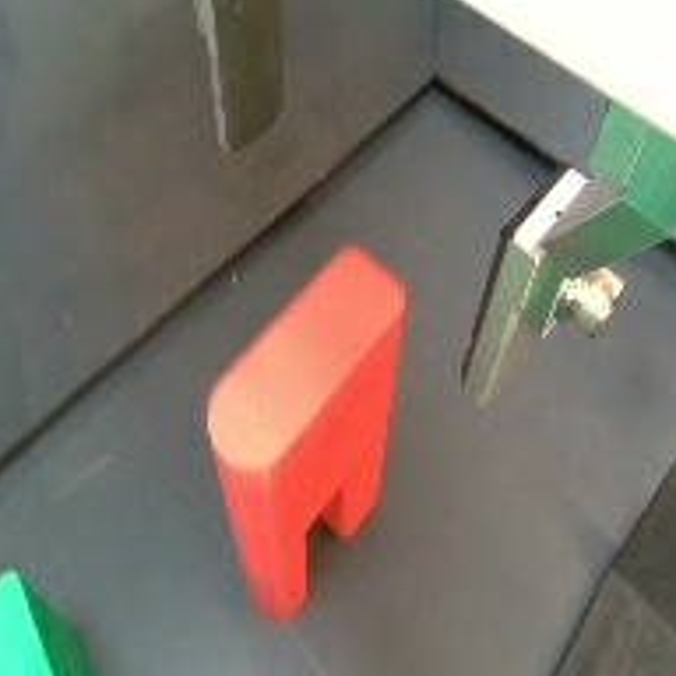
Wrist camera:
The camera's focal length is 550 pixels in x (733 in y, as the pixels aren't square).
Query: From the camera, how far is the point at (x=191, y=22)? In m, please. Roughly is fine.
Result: About 0.27 metres
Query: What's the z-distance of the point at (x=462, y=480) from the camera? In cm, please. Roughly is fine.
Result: About 25 centimetres
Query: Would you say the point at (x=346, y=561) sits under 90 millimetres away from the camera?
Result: No
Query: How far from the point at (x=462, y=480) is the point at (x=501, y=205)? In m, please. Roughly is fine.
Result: About 0.14 metres
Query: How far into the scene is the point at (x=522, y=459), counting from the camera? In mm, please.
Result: About 251 millimetres
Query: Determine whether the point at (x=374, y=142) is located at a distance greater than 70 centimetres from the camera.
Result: No
